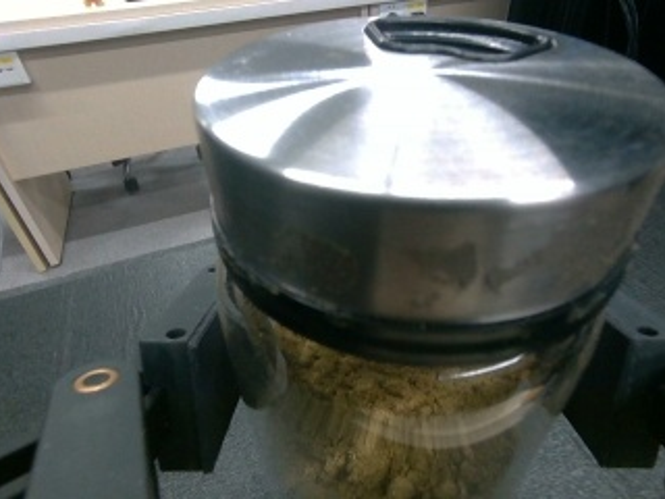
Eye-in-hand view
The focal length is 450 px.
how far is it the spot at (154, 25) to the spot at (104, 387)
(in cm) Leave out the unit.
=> 138.0
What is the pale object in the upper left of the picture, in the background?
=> It looks like a light wood-coloured desk or table.
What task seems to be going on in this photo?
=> A gripper seems to be holding or about to grasp a container.
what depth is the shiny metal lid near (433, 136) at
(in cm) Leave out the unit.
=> 5.3
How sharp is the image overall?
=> Somewhat soft and blurry
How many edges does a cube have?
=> Twelve
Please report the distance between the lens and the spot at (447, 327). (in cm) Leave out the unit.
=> 5.6
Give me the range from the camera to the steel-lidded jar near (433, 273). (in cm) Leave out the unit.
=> 5.1
